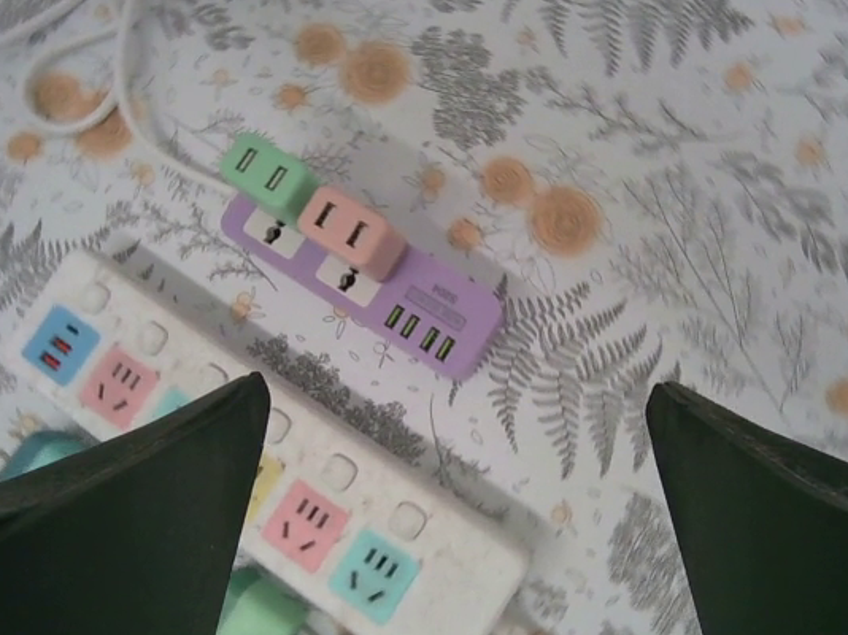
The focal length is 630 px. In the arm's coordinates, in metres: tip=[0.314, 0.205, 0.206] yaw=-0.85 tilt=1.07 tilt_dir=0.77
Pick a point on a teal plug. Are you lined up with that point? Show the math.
Teal plug: pixel (42, 448)
Where the gripper would land if lowered straight down: (493, 417)
Gap right in the picture ≈ -0.240 m
Gap up in the picture ≈ -0.019 m
Picture right, in the arm's axes = (cos(yaw), sin(yaw)) = (cos(-0.85), sin(-0.85)) = (0.660, -0.751)
Picture up, in the arm's axes = (-sin(yaw), cos(yaw)) = (0.751, 0.660)
Move = gap right × picture right + gap up × picture up = -0.240 × (0.660, -0.751) + (-0.019) × (0.751, 0.660) = (-0.173, 0.168) m
New position = tip + move = (0.314, 0.205) + (-0.173, 0.168) = (0.141, 0.373) m
Distance to move = √((-0.173)² + 0.168²) = 0.241 m
Lined up (within 0.02 m)? 0.241 ≥ 0.02, so no
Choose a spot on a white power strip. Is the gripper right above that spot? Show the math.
White power strip: pixel (377, 545)
Where the gripper would land if lowered straight down: (493, 417)
Gap right in the picture ≈ -0.055 m
Gap up in the picture ≈ -0.063 m
Picture right, in the arm's axes = (cos(yaw), sin(yaw)) = (cos(-0.85), sin(-0.85)) = (0.660, -0.751)
Picture up, in the arm's axes = (-sin(yaw), cos(yaw)) = (0.751, 0.660)
Move = gap right × picture right + gap up × picture up = -0.055 × (0.660, -0.751) + (-0.063) × (0.751, 0.660) = (-0.084, 0.000) m
New position = tip + move = (0.314, 0.205) + (-0.084, 0.000) = (0.230, 0.205) m
Distance to move = √((-0.084)² + 0.000²) = 0.084 m
Lined up (within 0.02 m)? 0.084 ≥ 0.02, so no
